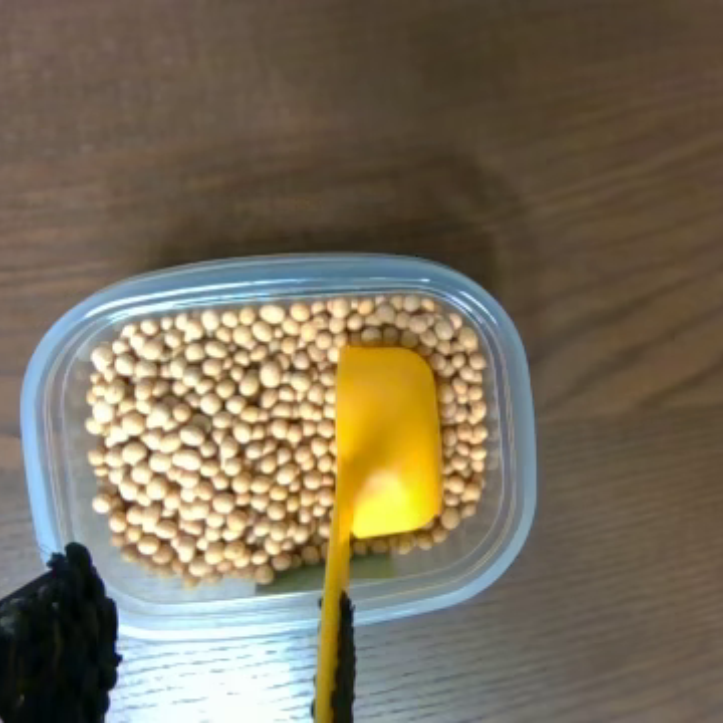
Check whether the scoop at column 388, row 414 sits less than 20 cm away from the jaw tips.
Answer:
yes
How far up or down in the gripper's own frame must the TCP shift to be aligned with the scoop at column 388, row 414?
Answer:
3.3 cm down
